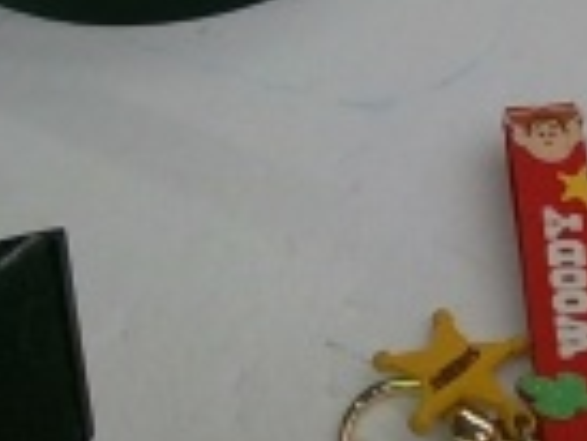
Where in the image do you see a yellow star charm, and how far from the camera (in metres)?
[447, 361], 0.176 metres

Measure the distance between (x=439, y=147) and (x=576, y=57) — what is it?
1.93 inches

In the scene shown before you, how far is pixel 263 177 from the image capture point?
8.67 inches

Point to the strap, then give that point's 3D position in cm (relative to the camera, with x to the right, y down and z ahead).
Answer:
(567, 336), at (5.2, 2.2, 17.2)

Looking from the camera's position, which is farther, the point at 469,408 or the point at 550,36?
the point at 550,36

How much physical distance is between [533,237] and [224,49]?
10.9 centimetres

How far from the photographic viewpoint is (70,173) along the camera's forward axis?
0.753 feet

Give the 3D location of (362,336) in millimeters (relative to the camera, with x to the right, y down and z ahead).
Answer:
(14, 23, 188)

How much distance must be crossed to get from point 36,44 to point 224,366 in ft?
0.402

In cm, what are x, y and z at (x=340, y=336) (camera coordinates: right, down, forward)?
(1.0, 2.3, 18.8)

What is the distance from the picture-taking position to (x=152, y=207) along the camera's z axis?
218 mm

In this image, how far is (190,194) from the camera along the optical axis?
220 mm

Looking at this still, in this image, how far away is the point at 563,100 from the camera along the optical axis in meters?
0.226

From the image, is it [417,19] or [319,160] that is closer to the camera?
[319,160]

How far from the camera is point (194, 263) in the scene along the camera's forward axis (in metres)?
0.206

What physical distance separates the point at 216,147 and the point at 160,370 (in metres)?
0.062

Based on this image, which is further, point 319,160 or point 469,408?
point 319,160

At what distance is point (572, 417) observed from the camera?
162 mm

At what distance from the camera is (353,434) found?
173 millimetres
